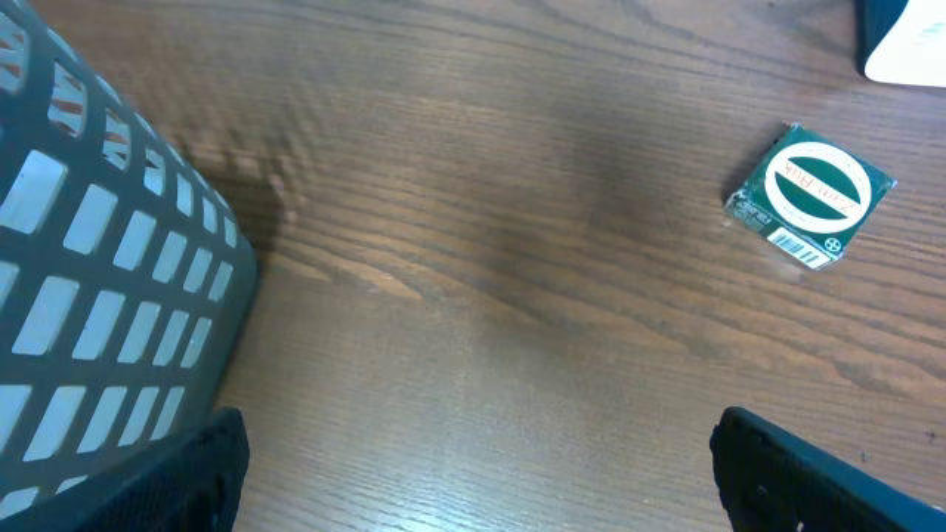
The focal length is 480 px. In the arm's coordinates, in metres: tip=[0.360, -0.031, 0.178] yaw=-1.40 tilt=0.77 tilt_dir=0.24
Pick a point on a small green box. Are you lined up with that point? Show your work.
Small green box: pixel (812, 192)
Spot straight below the gripper: (493, 428)
Offset right in the picture ≈ 0.184 m
Offset up in the picture ≈ 0.130 m
Picture right, in the arm's axes = (cos(yaw), sin(yaw)) = (cos(-1.40), sin(-1.40)) = (0.170, -0.985)
Picture up, in the arm's axes = (-sin(yaw), cos(yaw)) = (0.985, 0.170)
Move = offset right · picture right + offset up · picture up = 0.184 · (0.170, -0.985) + 0.130 · (0.985, 0.170) = (0.159, -0.159) m
New position = tip + move = (0.360, -0.031) + (0.159, -0.159) = (0.519, -0.190) m
Distance to move = √(0.159² + (-0.159)²) = 0.225 m
Lined up (within 0.02 m)? 0.225 ≥ 0.02, so no
